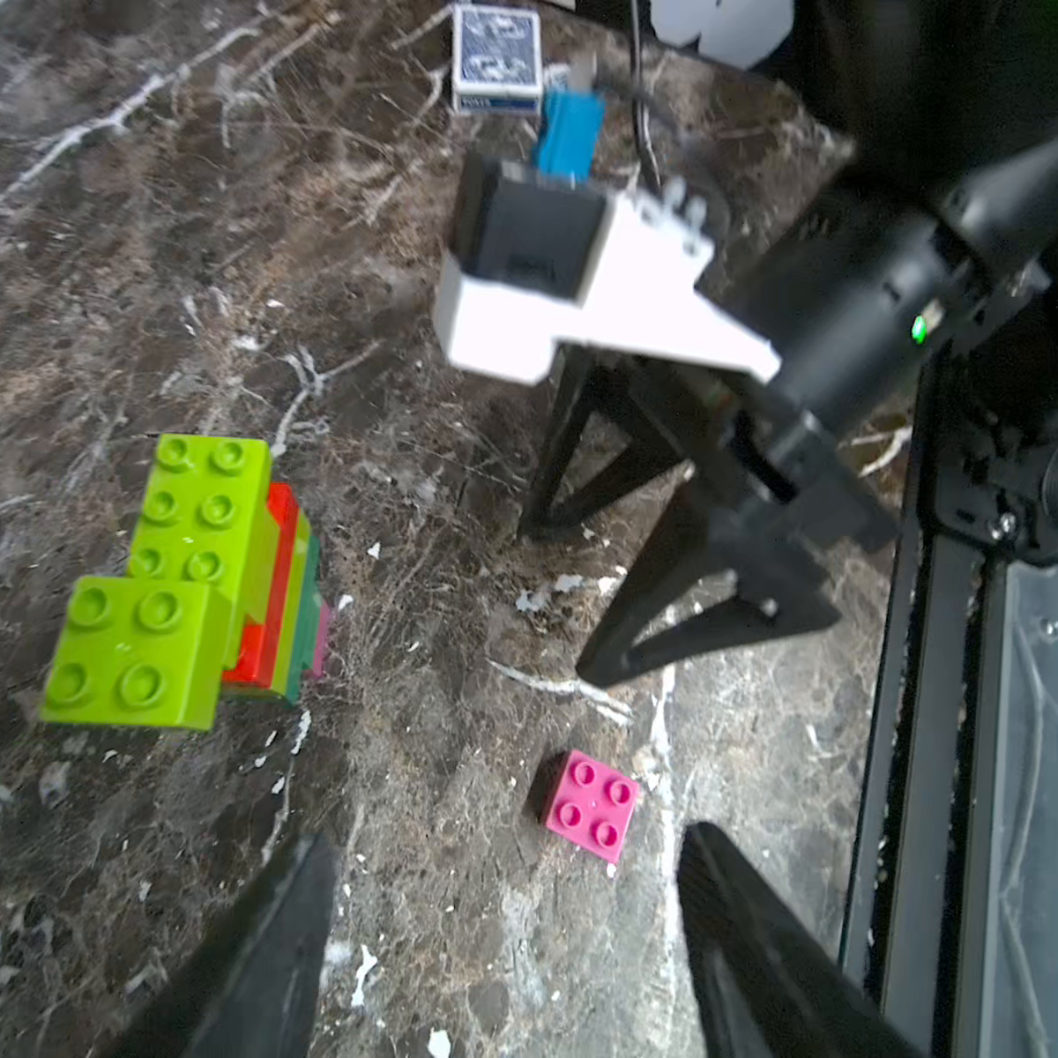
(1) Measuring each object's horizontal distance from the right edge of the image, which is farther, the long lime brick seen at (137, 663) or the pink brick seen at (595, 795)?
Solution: The long lime brick
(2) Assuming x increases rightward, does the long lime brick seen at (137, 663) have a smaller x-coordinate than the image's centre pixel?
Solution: Yes
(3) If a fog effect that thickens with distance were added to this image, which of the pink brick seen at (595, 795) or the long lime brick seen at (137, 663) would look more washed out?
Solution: The pink brick
